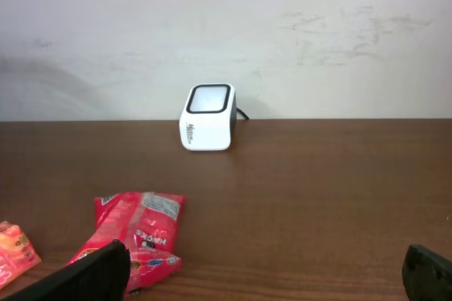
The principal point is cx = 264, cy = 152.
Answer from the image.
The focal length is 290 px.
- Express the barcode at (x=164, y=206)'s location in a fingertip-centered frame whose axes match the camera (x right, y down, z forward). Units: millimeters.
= (-118, 28, 241)
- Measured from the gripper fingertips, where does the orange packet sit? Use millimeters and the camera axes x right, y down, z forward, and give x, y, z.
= (-252, 69, 189)
